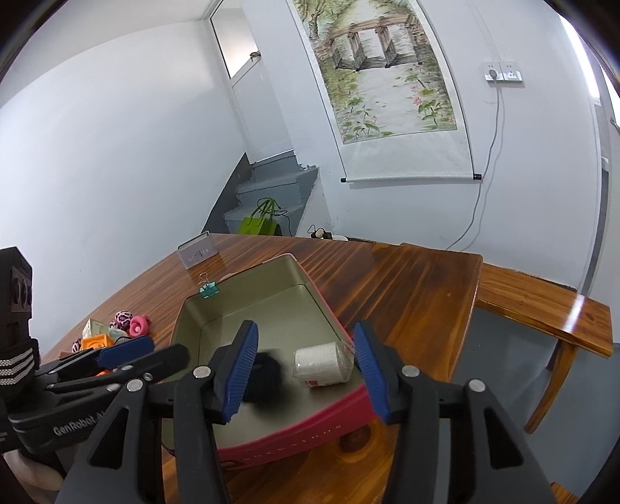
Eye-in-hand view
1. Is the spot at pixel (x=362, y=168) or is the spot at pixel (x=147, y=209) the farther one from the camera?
The spot at pixel (x=147, y=209)
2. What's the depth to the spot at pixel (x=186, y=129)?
1.68 m
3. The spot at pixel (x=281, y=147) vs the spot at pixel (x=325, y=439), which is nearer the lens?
The spot at pixel (x=325, y=439)
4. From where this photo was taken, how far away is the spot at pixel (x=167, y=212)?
1.76 m
